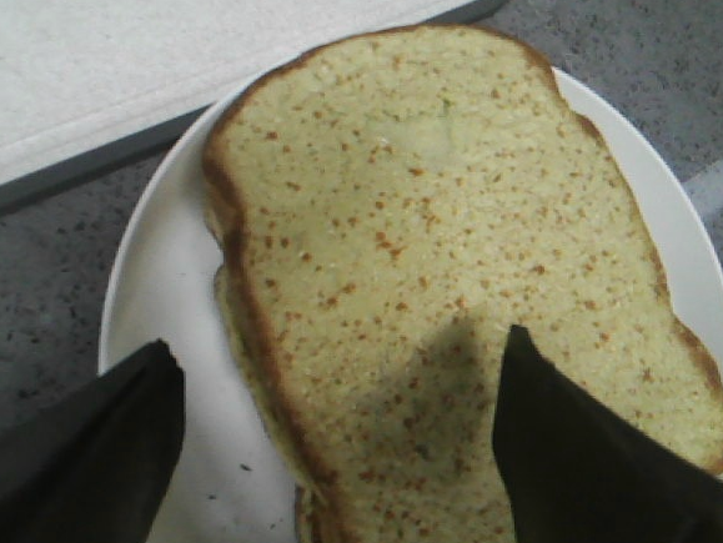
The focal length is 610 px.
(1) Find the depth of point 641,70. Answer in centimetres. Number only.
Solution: 23
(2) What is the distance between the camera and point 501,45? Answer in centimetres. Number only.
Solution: 16
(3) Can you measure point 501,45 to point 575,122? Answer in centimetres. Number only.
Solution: 3
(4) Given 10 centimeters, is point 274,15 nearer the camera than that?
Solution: No
